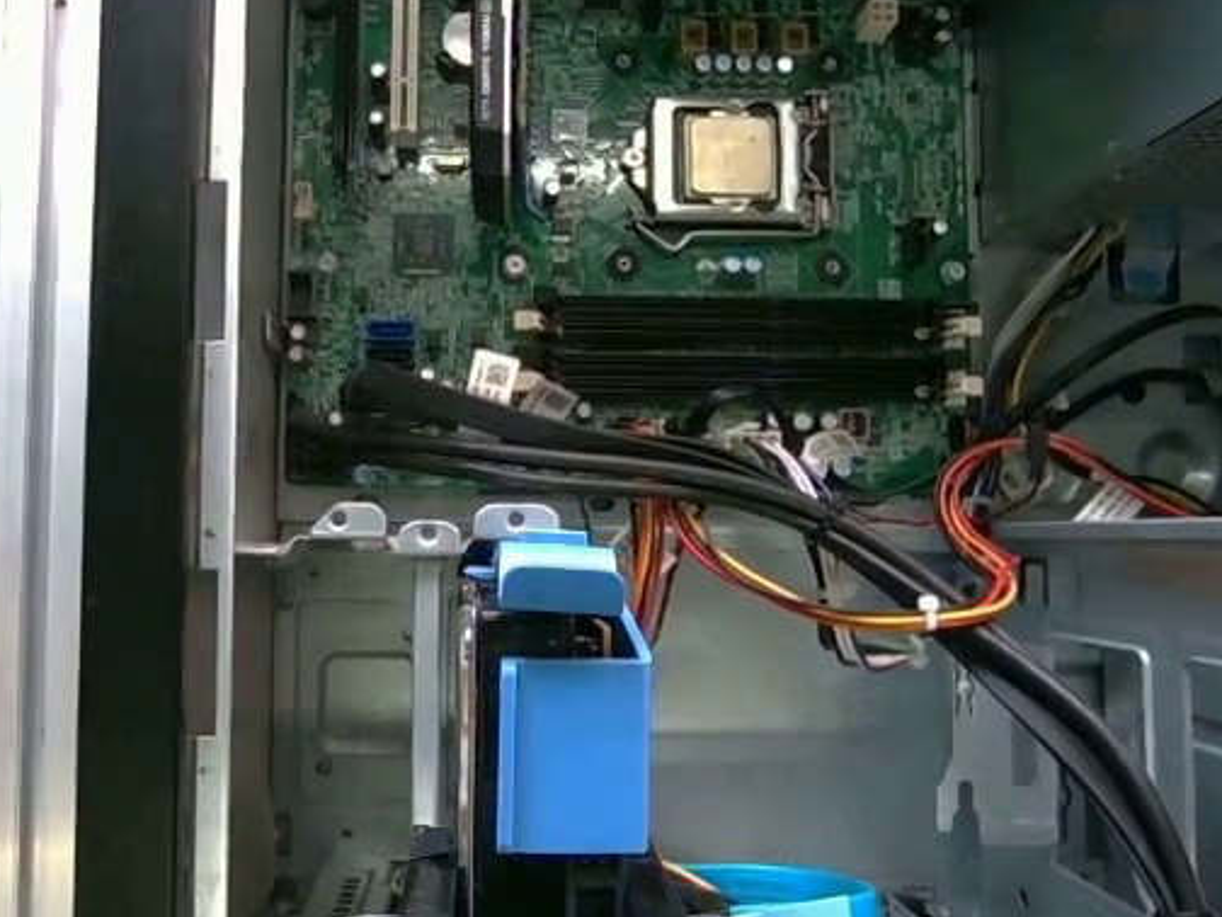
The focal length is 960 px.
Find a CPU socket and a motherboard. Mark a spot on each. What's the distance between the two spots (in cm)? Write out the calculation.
CPU socket: pixel (716, 166), depth ≈ 33.7 cm
Motherboard: pixel (629, 149), depth ≈ 34.0 cm
Gap across the image ≈ 3.1 cm
Depth gap = 34.0 - 33.7 = 0.3 cm
Total distance = √(gap across the image² + depth gap²) = √(3.1² + 0.3²) = 3.1 cm
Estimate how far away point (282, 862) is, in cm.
33.7
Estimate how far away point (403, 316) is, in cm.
33.6
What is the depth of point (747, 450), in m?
0.308
